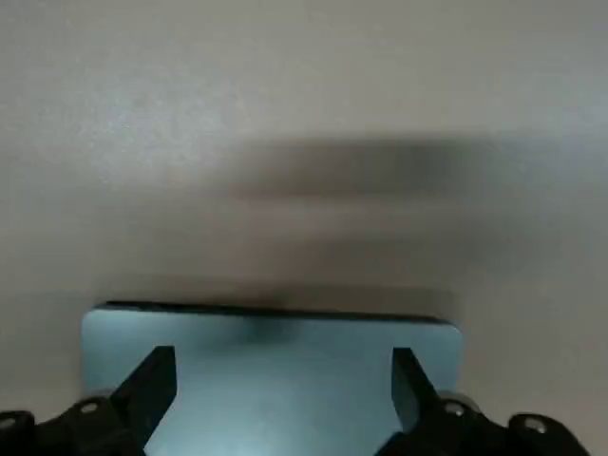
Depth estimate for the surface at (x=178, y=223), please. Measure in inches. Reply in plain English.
It's 7.7 in away.
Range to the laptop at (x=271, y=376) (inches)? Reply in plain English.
Estimated at 8.0 in.
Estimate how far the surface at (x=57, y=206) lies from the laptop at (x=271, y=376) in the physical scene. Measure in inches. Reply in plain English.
Somewhere around 5.7 in.
